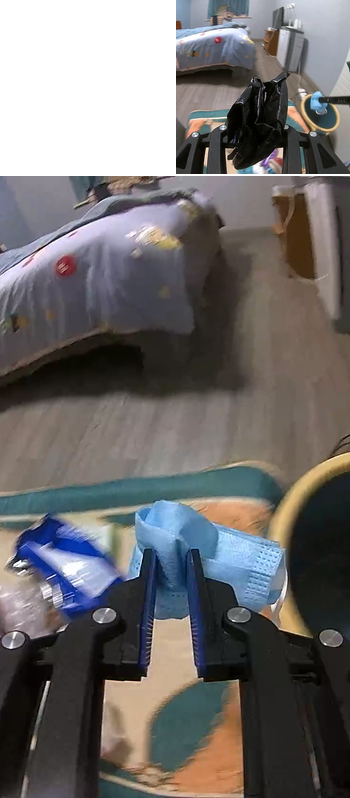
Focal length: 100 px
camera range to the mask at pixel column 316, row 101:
0.251 meters
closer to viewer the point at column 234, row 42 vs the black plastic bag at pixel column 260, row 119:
The black plastic bag at pixel column 260, row 119
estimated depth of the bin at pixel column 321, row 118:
0.531 meters
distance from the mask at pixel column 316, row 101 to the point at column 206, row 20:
3.780 meters
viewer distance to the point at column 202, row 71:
1.099 meters
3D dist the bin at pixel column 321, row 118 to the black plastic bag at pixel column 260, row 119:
0.629 meters
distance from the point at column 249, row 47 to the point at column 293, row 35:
0.612 meters
